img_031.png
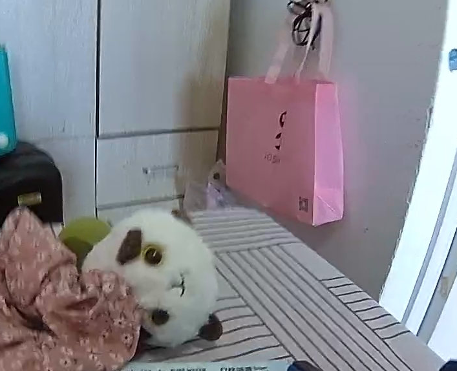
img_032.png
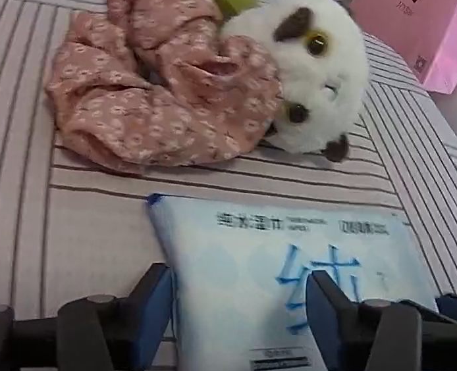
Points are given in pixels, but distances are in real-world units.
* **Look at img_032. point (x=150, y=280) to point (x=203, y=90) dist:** 95mm
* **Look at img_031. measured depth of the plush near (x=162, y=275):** 235mm
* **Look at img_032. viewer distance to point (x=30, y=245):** 162mm
